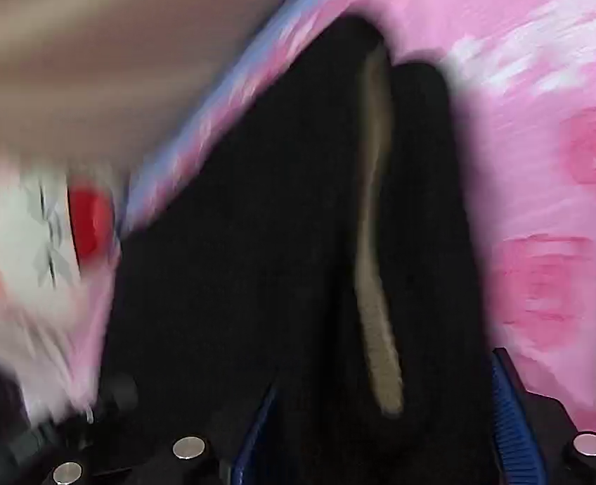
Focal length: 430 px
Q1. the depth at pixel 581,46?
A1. 14.2 cm

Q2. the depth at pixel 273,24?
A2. 54.8 cm

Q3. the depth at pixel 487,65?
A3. 18.8 cm

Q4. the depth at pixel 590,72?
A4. 13.5 cm

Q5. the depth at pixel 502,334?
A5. 13.2 cm

